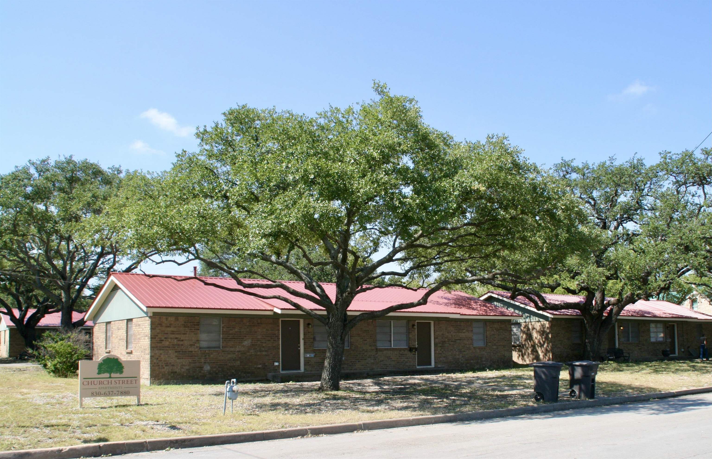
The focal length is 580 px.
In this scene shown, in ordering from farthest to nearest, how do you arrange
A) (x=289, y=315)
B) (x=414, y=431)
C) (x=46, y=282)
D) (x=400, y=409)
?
(x=46, y=282)
(x=289, y=315)
(x=400, y=409)
(x=414, y=431)

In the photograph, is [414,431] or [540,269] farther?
[540,269]

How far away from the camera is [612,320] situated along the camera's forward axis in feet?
97.0

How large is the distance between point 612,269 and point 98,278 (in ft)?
110

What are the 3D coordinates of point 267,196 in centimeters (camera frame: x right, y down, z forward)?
(-218, -82, 1429)

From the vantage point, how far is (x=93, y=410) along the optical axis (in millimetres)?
12820

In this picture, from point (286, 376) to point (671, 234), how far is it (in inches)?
661

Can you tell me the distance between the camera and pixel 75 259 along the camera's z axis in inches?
1438

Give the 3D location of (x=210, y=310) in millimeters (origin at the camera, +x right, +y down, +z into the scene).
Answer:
(-5191, 2891, 20703)

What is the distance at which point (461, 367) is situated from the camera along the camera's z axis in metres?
26.7

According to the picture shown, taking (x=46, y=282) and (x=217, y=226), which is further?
(x=46, y=282)

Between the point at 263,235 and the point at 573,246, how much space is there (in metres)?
8.71

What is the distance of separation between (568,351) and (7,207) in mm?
30947

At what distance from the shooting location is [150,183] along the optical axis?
17.2 meters

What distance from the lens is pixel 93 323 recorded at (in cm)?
2778

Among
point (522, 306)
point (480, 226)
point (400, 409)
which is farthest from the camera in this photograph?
point (522, 306)

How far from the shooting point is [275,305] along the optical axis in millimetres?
22391

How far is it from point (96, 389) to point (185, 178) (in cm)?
570

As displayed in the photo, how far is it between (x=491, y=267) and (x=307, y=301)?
761 cm

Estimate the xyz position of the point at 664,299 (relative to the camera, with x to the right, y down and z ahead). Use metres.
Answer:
(29.75, 6.78, 55.88)

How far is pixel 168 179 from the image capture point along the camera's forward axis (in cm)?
1588

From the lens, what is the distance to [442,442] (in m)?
10.0
